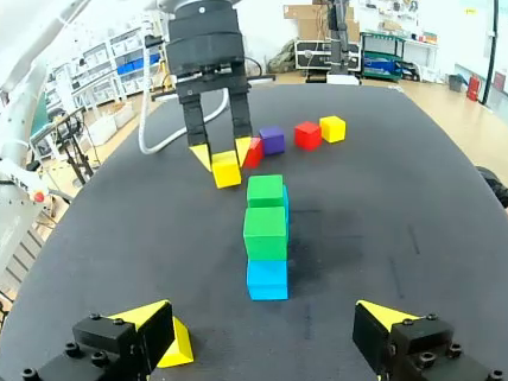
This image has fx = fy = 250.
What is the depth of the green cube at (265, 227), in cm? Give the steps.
Physical size ≈ 3.9 cm
Edge pixels: (265, 208), (265, 260)
Size in pixels = 260 − 208 = 52 px
Distance from the camera = focal length × physical size / size in pixels = 250 × 3.9 / 52 = 18.8 cm
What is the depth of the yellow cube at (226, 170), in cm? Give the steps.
Physical size ≈ 4.1 cm
Edge pixels: (222, 153), (230, 185)
Size in pixels = √((230 − 222)² + (185 − 153)²) = 33 px
Distance from the camera = focal length × physical size / size in pixels = 250 × 4.1 / 33 = 31.1 cm
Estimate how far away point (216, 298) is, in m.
0.205
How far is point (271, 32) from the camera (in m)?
3.061
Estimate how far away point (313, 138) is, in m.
0.350
